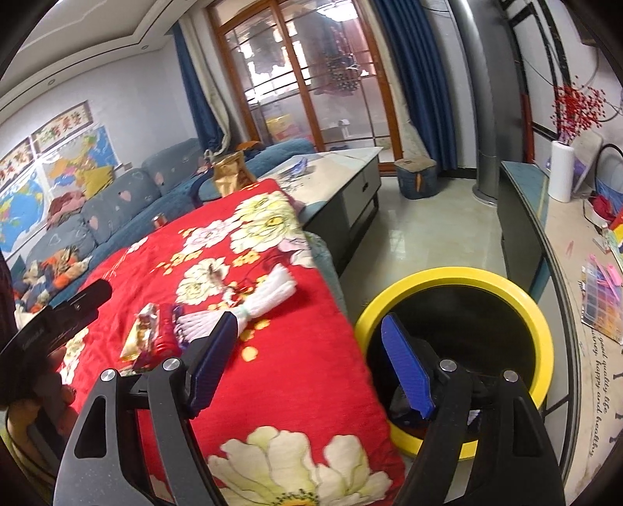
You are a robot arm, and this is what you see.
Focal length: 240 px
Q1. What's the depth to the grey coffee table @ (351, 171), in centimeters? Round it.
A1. The camera is 108 cm from the grey coffee table @ (351, 171).

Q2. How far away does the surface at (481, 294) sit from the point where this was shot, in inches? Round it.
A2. 11 in, roughly.

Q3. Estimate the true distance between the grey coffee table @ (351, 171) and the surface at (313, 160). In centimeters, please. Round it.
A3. 45 cm

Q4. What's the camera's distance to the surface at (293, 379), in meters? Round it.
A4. I'd say 0.19 m.

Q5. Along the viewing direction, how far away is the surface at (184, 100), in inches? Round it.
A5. It's roughly 96 in from the lens.

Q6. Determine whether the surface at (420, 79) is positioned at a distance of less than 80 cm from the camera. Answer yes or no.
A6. no

